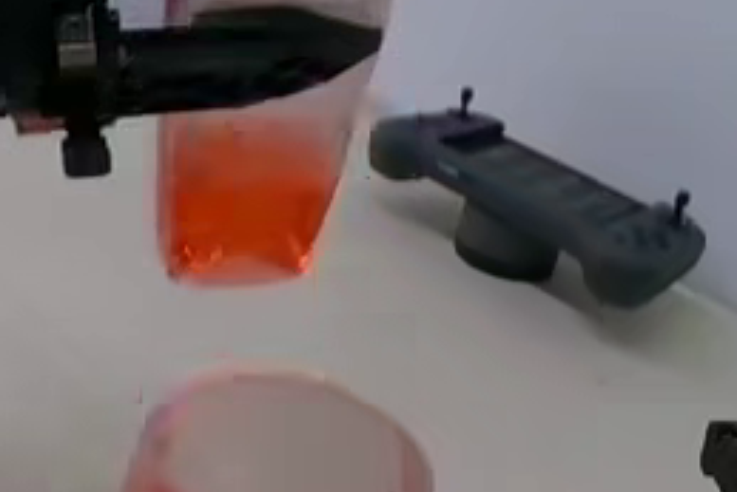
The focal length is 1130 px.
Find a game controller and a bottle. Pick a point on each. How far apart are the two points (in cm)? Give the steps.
Game controller: at (542, 217), depth: about 62.9 cm
Bottle: at (251, 189), depth: about 32.1 cm
Offset across the image: about 17.4 cm
Depth offset = 62.9 - 32.1 = 30.8 cm
Distance = sqrt(offset across the image^2 + depth offset^2) = sqrt(17.4^2 + 30.8^2) = 35.4 cm
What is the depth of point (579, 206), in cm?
63.4
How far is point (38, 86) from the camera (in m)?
0.275
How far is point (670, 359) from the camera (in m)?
0.616
